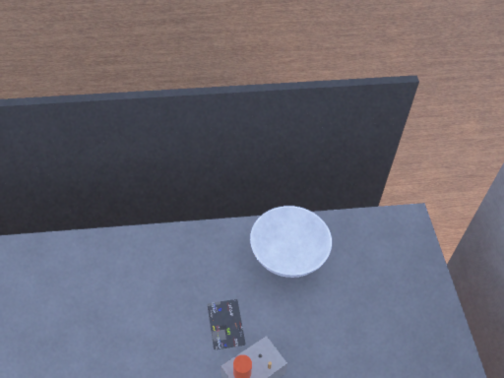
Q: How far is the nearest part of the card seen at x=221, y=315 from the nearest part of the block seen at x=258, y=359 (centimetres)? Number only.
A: 2.2
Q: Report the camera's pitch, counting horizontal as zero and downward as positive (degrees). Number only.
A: 52
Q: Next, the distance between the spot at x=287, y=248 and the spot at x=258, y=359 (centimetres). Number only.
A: 24.1
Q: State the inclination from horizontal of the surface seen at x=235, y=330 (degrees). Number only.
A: 0
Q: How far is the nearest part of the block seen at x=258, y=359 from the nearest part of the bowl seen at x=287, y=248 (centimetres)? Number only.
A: 11.4
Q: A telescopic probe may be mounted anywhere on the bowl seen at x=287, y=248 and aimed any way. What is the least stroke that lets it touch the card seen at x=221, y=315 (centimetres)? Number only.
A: 7.4
